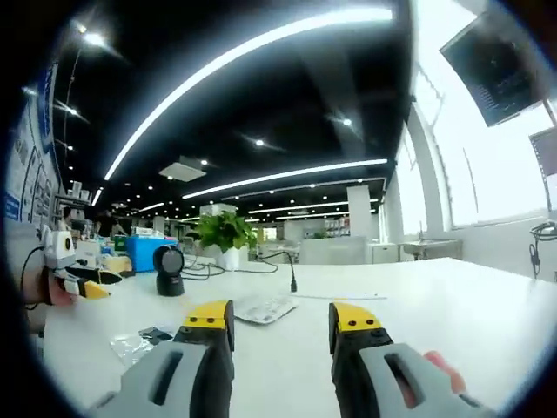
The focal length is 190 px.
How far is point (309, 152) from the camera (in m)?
3.692
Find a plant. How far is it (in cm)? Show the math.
Location: (224, 230)
Endpoints: (222, 213), (228, 248)
Size in the image = √((228 - 222)² + (248 - 213)²) = 36 px
True size ≈ 18.2 cm
Distance = focal length · true size / size in the image = 190 · 18.2 / 36 = 96.1 cm
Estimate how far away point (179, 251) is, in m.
0.440
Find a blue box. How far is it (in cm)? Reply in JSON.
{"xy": [142, 247], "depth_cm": 56.9}
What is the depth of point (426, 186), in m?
1.964
